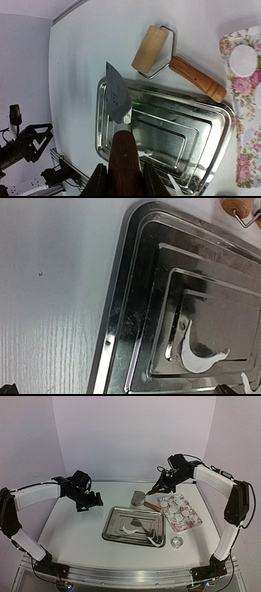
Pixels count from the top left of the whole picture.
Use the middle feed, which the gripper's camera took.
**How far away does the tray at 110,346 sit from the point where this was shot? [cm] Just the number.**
23.9

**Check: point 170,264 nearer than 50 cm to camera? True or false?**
True.

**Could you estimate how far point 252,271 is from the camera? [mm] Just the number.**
330

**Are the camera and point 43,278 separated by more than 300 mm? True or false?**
False.

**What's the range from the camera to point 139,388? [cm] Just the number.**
26.6

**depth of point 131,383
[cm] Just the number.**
26.0

